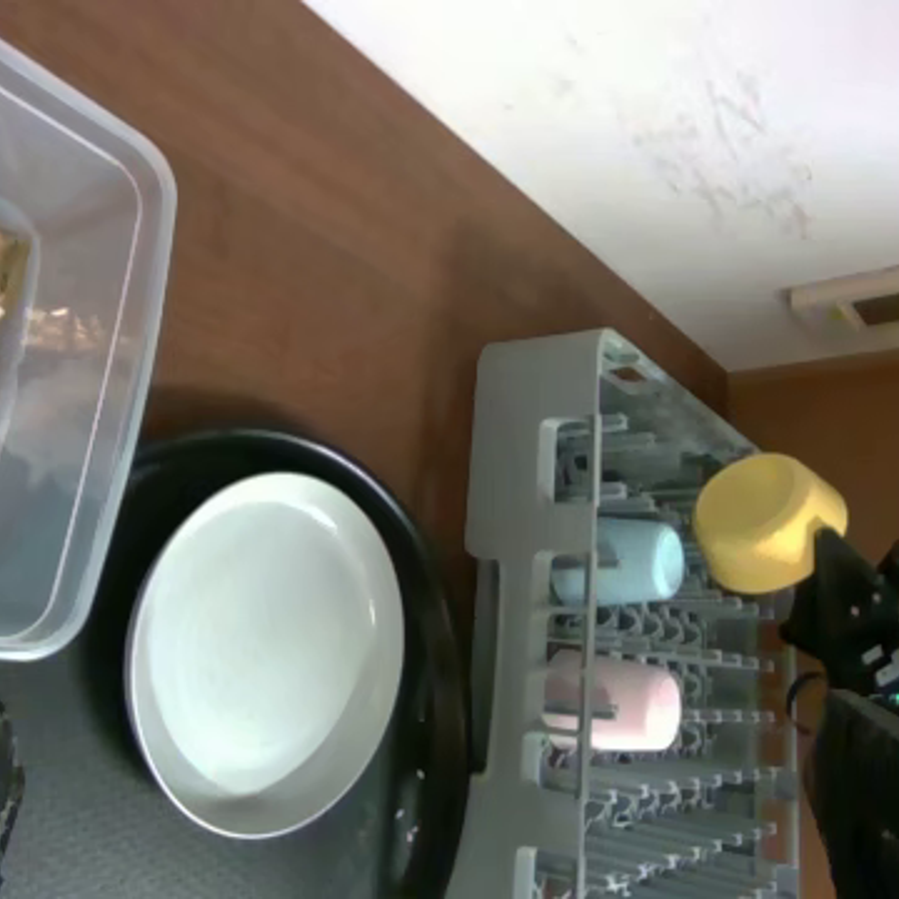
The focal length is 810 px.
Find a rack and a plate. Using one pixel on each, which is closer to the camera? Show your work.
Rack: at (643, 825), depth ~ 66.7 cm
Plate: at (263, 633), depth ~ 44.5 cm
Comparison: 44.5 < 66.7
Closer to the camera: plate
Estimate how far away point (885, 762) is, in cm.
8.1
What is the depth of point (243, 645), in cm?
43.3
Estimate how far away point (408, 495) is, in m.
0.560
